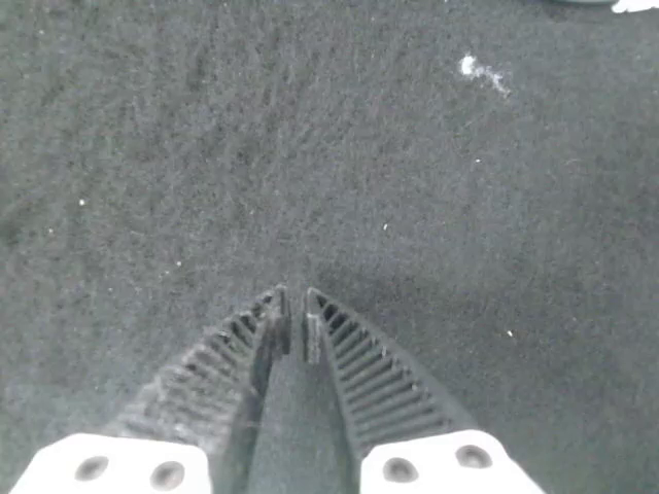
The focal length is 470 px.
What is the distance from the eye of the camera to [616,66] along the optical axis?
13.9cm

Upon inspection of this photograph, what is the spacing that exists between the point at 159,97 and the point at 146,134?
0.012 metres

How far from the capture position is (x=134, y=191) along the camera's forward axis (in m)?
0.137

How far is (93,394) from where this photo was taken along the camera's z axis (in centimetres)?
13.3

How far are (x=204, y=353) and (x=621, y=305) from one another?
0.116 meters

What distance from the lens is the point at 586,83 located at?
5.44 inches

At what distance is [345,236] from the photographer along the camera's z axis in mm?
136

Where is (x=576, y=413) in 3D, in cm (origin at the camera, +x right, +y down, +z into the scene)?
(7.1, 4.9, 13.3)

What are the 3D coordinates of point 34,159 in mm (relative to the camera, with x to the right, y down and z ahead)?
(-85, -24, 138)

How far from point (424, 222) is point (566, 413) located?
67mm

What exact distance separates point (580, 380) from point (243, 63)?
5.25 inches

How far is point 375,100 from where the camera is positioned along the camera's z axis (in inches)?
5.43

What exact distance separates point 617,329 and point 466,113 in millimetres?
76

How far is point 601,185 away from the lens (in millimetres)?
137

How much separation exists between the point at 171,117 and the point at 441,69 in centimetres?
8.1

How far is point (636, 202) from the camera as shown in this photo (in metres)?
0.136

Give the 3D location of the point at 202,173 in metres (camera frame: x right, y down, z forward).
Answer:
(-0.036, -0.020, 0.137)

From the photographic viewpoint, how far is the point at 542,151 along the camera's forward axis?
0.137 meters
